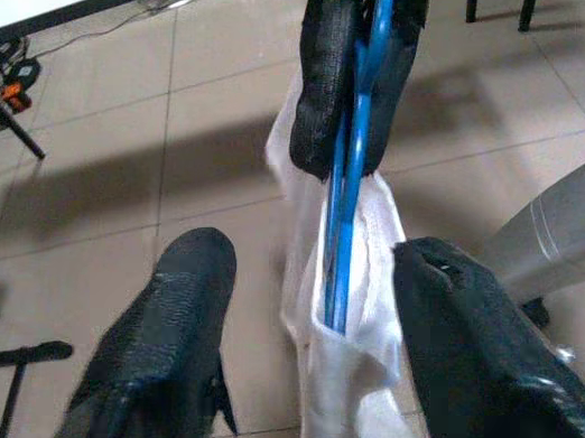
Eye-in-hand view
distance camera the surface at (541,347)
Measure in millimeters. 65 millimeters
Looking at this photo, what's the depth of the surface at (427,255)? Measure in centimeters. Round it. 9 centimeters
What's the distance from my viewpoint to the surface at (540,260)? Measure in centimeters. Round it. 48 centimeters
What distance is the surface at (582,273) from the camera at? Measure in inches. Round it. 18 inches
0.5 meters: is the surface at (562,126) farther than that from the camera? yes
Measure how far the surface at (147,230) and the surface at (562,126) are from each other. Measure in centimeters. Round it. 103 centimeters
